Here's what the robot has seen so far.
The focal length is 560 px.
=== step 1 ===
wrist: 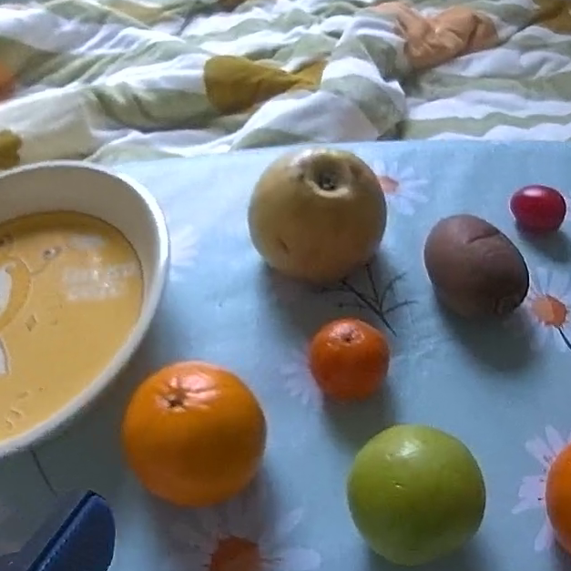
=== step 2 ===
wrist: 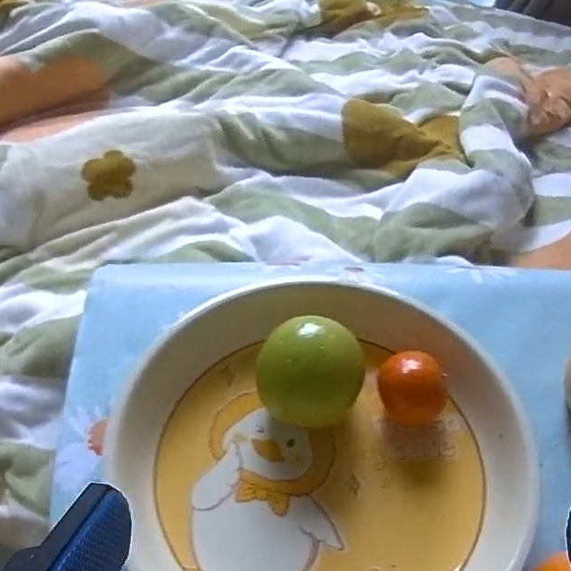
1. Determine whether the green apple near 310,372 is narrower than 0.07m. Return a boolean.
True
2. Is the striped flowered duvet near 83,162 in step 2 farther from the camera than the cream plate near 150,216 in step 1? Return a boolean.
True
